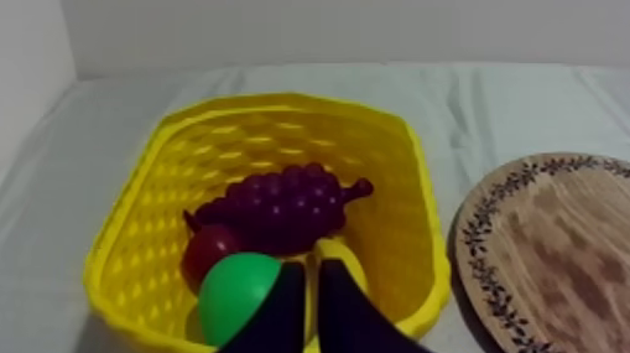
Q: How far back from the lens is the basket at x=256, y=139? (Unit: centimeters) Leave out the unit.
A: 39.9
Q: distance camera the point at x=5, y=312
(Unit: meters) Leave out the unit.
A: 0.344
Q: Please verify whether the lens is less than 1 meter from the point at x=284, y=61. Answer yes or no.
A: yes
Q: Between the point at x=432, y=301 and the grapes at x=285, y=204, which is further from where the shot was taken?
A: grapes at x=285, y=204
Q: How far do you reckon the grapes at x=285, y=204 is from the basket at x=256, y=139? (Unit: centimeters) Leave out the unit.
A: 7.0
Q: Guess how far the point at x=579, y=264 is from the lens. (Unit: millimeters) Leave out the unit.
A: 369
